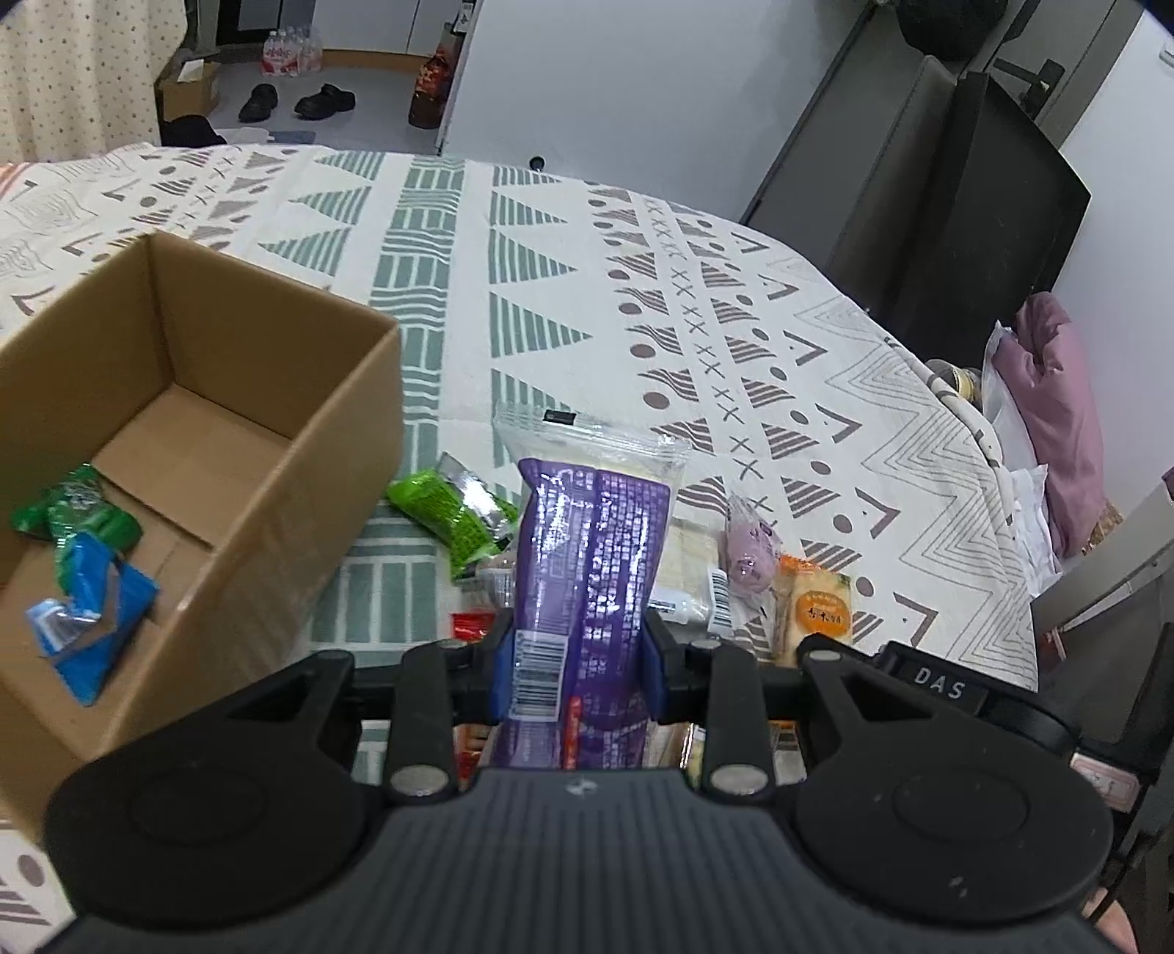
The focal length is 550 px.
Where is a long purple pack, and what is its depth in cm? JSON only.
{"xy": [593, 528], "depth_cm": 13.8}
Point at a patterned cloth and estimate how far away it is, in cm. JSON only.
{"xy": [540, 289], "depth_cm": 38.2}
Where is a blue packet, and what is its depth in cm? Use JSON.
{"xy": [116, 584], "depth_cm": 14.9}
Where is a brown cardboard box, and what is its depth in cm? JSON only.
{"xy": [230, 398], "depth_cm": 22.8}
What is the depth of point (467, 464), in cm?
27.4
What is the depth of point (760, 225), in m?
1.411
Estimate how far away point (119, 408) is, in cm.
19.7
